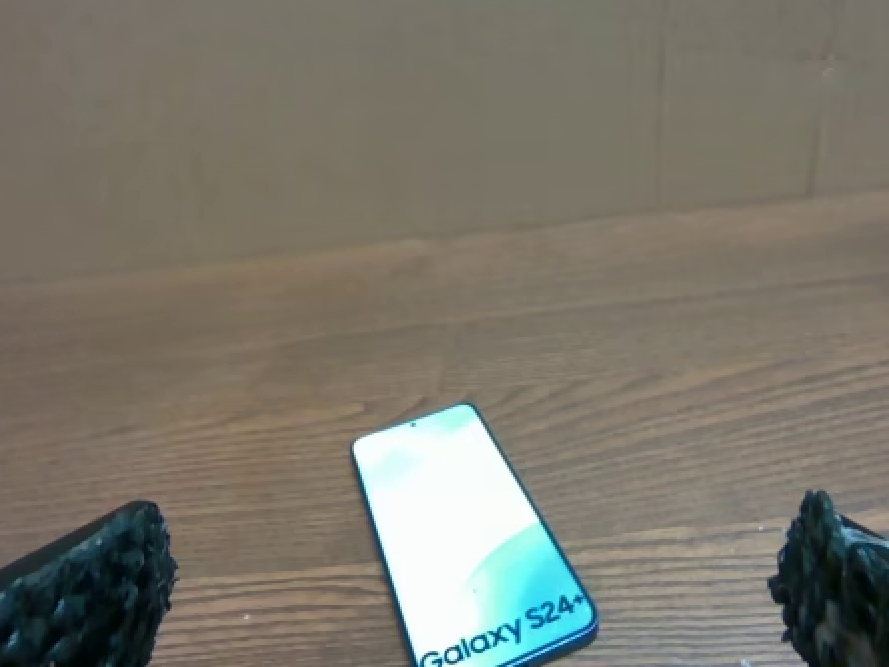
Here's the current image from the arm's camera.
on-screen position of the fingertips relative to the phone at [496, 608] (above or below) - above
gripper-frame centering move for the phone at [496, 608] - right 0.4 centimeters; down 15.3 centimeters
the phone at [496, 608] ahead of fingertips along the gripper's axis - 11.2 centimeters
